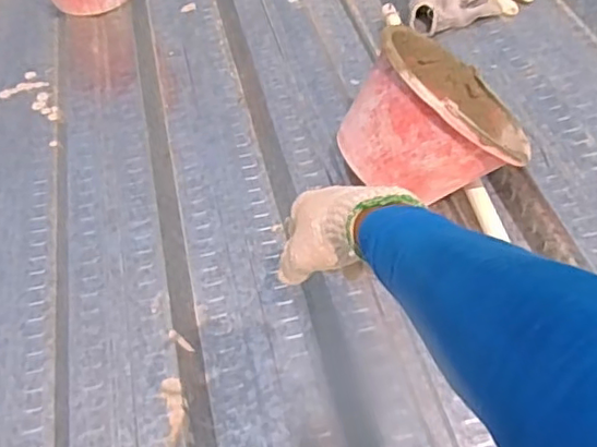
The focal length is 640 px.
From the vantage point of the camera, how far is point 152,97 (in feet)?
3.476

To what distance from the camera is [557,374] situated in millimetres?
252

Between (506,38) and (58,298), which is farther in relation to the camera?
(506,38)

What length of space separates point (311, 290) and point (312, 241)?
1.079ft

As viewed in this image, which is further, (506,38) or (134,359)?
(506,38)

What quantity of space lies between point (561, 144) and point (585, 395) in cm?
77.3

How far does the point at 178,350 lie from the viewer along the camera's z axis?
742 millimetres

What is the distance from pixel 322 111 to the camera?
0.991 meters

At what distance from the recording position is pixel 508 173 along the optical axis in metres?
0.946

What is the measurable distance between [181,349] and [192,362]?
0.024m

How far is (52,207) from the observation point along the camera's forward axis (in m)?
0.935

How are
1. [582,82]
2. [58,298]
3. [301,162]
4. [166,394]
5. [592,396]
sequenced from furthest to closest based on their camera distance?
[582,82], [301,162], [58,298], [166,394], [592,396]

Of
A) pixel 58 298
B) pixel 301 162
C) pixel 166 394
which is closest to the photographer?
pixel 166 394

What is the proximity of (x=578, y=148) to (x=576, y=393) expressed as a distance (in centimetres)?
77.4

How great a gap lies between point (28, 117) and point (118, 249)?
39.5 cm

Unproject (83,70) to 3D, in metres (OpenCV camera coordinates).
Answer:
(-0.380, -0.270, 1.090)

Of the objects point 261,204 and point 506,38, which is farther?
point 506,38

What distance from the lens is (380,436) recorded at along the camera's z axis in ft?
2.208

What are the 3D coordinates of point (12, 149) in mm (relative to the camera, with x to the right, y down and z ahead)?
(-474, -122, 1017)

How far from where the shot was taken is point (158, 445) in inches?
26.35

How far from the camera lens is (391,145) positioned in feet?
2.621

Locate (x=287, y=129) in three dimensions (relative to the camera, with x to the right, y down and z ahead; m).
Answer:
(-0.020, -0.144, 0.969)

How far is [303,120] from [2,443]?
1.976 ft
